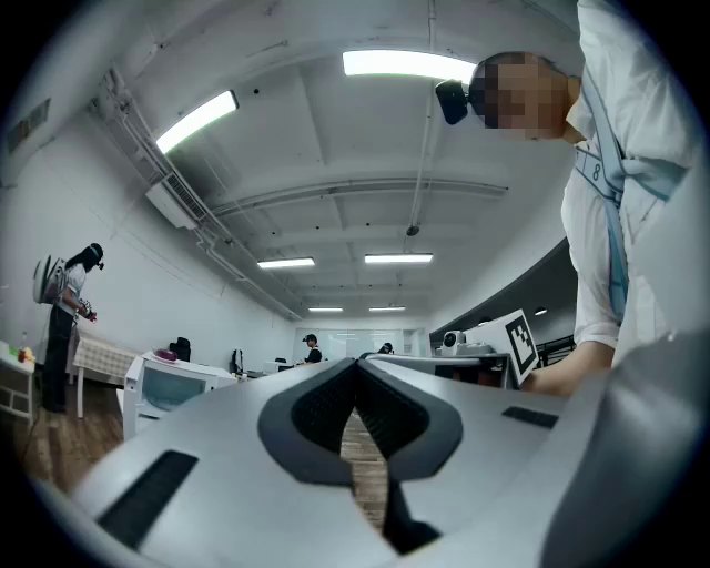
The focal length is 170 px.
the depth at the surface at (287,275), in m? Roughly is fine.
About 5.59m from the camera.
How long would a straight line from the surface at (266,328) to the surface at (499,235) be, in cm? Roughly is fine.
Approximately 669cm.
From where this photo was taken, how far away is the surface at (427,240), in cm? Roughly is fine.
Close to 367cm.
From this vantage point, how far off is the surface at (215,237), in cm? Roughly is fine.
That's 273cm.
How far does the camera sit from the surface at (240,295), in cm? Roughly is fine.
I'd say 409cm.
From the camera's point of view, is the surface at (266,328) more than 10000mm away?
no
